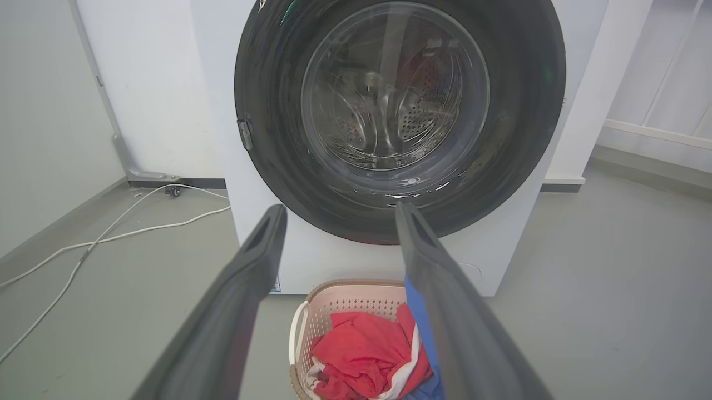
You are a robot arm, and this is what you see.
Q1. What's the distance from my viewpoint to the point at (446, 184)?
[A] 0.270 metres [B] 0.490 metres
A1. B

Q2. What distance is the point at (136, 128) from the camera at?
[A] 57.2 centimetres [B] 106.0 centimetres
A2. B

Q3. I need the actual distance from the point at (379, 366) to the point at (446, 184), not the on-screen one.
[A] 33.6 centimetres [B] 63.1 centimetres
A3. A

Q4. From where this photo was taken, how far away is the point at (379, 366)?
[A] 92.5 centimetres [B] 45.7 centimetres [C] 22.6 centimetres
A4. B

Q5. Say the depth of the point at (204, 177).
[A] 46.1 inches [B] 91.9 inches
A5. A

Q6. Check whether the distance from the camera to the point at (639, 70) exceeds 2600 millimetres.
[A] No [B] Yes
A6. A

